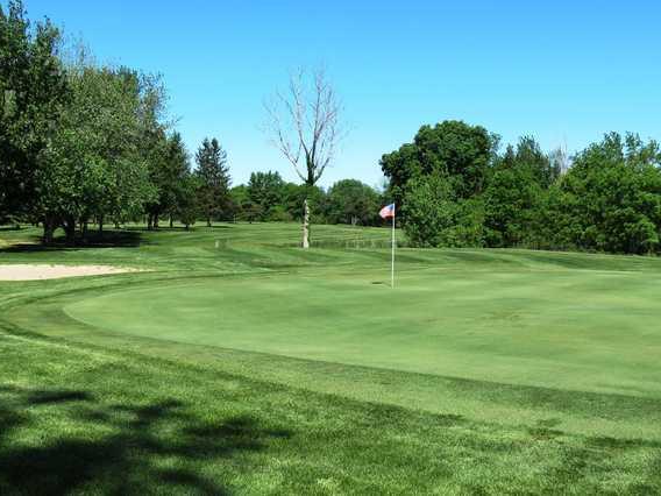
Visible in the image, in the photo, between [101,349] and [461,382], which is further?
[101,349]

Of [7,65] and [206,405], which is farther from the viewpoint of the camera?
[7,65]

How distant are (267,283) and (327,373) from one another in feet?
44.3

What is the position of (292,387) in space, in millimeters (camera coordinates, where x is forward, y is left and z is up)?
(8575, 507, -1863)

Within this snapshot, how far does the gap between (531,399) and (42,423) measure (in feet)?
18.6

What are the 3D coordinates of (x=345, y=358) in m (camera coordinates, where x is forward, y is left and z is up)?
(10.77, -0.24, -1.85)

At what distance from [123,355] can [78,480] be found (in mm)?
5240

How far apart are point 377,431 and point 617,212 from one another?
6455cm

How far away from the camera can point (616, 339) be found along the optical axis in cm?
1239

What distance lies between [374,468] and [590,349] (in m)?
7.21

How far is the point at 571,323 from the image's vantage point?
1427 centimetres

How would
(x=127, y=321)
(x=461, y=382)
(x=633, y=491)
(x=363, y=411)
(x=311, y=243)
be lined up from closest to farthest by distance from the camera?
1. (x=633, y=491)
2. (x=363, y=411)
3. (x=461, y=382)
4. (x=127, y=321)
5. (x=311, y=243)

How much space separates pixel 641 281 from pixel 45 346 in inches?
823

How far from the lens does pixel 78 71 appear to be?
57711 millimetres

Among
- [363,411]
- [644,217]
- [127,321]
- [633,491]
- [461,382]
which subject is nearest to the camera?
[633,491]

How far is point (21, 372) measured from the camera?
29.2 feet

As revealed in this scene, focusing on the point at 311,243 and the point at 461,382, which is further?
the point at 311,243

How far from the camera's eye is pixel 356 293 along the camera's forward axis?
64.6 ft

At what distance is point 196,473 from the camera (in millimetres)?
5379

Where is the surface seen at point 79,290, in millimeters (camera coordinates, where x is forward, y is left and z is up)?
(22296, 8755, -1484)

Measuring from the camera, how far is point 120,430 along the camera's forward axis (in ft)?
21.2

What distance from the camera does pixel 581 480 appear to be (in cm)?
544

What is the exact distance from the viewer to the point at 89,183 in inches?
1707
